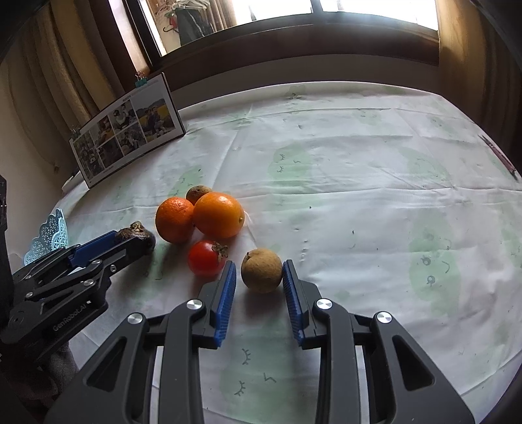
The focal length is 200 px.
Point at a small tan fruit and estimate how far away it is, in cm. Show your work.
Location: (261, 267)
Opposite edges: (261, 248), (261, 293)
Size in the image = 293 - 248 = 45 px
Real size: about 2.7 cm
Depth = focal length * real size / size in the image = 200 * 2.7 / 45 = 12.0 cm
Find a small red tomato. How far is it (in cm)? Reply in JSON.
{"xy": [207, 256], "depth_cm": 13.2}
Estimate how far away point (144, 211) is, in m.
0.222
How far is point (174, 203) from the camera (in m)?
0.157
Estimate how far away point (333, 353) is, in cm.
5.0
